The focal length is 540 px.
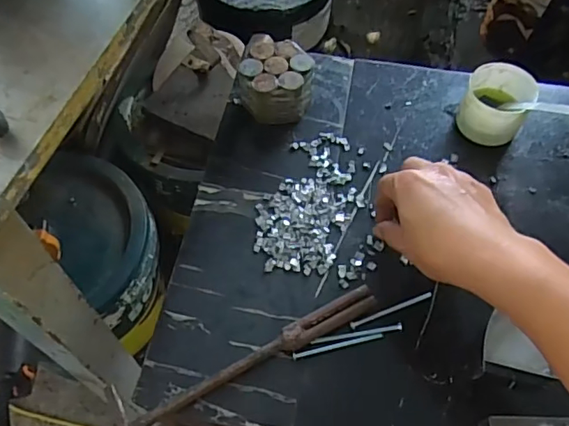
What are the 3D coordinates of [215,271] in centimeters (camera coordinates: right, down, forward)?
(-6.1, 5.1, 47.2)

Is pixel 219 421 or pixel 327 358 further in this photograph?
pixel 327 358

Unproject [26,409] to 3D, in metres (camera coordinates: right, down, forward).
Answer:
(-0.466, 0.356, 0.970)

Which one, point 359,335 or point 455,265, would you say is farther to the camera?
point 359,335

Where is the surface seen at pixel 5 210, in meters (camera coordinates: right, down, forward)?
(-0.165, -0.001, 0.317)

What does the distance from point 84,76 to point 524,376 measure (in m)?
0.399

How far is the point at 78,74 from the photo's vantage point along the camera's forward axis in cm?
36.1

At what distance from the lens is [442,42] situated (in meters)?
1.301

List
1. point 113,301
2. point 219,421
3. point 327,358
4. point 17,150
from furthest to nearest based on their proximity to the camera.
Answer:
point 113,301, point 327,358, point 219,421, point 17,150

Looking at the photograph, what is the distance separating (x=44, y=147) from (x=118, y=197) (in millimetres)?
491

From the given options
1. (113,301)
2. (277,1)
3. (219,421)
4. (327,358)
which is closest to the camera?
(219,421)

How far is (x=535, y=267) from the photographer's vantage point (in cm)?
34.3

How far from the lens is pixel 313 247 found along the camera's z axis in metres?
0.484

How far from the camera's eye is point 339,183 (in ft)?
1.712

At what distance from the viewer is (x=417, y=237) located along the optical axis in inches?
15.54

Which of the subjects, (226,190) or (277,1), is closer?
(226,190)

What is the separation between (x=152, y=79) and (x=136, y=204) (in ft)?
0.902

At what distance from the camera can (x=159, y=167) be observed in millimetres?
844

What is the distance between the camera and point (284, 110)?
1.786 feet

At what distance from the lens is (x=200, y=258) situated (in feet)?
1.571

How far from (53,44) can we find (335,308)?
0.962 ft

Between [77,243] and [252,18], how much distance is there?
0.590 metres

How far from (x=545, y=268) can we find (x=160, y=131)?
26.48 inches
